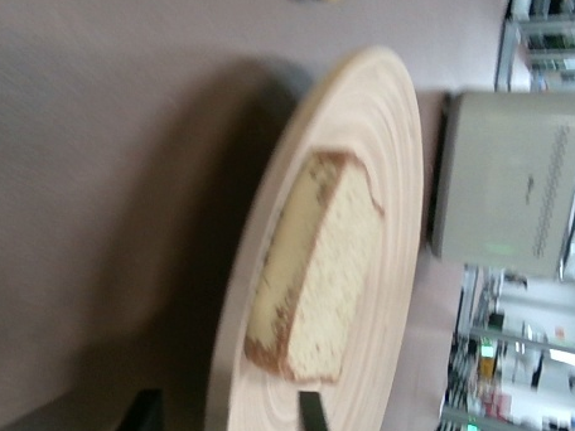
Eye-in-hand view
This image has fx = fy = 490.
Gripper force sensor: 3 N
Compute the depth of the bread at pixel 318,271 in camera coordinates. 20.4 cm
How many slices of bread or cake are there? Just one
The surface at 11,376 is how far from the surface at 25,201? 5.0 cm
Calculate the distance from the surface at 265,306 to the bread at pixel 318,271. 2.8 cm
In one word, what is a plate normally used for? Serving
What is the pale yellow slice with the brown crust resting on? It is resting on a round, light-coloured plate.
How far does the surface at 53,240 lie from the point of view of this shot? 13.9 cm
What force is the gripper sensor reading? The gripper force sensor reads 3 N.
